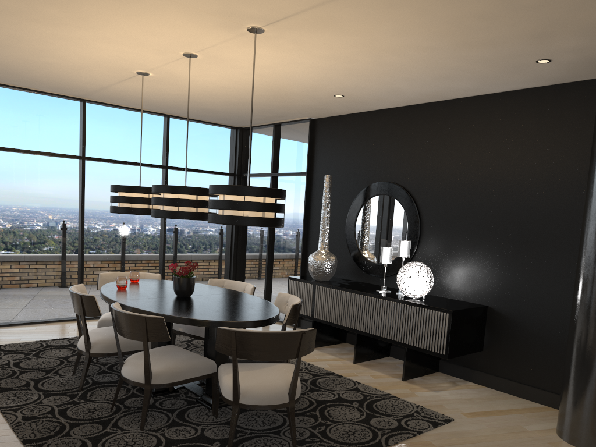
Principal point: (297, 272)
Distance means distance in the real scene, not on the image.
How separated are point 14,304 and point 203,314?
11.9ft

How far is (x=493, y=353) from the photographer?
482 centimetres

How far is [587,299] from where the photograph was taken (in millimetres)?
3570

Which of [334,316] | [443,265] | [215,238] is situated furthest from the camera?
[215,238]

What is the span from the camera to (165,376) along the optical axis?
11.4 ft

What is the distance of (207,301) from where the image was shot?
13.7 ft

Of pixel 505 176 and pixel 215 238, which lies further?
pixel 215 238

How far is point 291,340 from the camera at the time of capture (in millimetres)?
3157

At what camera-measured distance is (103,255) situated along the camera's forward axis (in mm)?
6670

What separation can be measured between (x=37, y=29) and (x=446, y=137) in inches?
145

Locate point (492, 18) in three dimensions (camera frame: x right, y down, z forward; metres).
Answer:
(1.15, -1.51, 3.05)

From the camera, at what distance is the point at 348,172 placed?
20.2 feet

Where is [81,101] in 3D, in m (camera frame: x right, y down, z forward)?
(-2.64, -2.08, 6.26)

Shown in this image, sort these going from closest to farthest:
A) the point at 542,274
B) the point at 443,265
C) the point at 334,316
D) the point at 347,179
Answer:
the point at 542,274 < the point at 443,265 < the point at 334,316 < the point at 347,179

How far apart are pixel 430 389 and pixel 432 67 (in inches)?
109

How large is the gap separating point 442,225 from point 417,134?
40.0 inches

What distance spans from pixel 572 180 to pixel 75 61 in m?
4.40

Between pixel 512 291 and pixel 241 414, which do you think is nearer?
pixel 241 414

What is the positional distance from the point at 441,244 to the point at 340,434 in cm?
246

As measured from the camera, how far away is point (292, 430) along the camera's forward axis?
328 cm

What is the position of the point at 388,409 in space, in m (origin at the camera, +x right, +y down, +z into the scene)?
(0.72, 1.09, 4.11)

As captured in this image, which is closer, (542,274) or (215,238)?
(542,274)

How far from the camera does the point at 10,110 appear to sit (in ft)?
19.0
